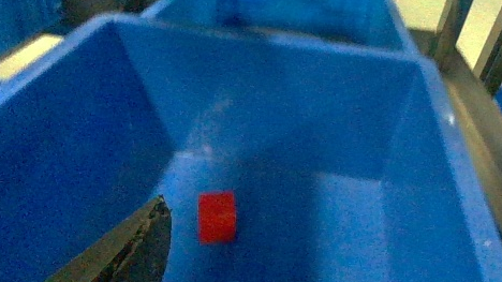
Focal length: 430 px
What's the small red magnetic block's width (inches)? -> ~1.4 in
